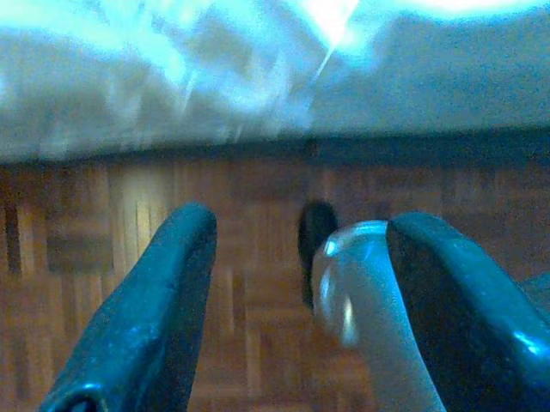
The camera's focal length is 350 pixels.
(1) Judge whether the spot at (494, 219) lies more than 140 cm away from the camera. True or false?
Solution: false
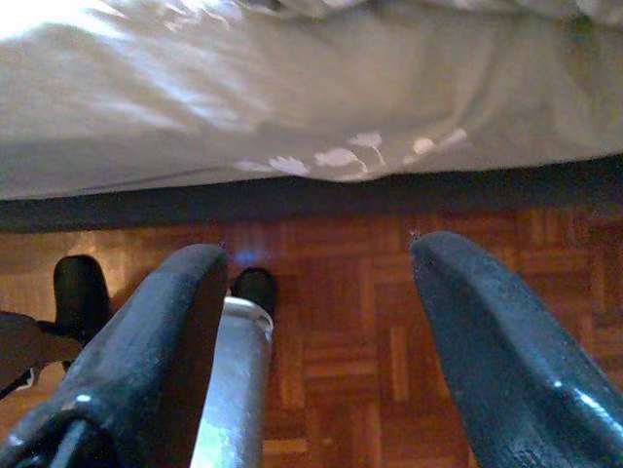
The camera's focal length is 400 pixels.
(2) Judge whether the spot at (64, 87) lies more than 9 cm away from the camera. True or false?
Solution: true
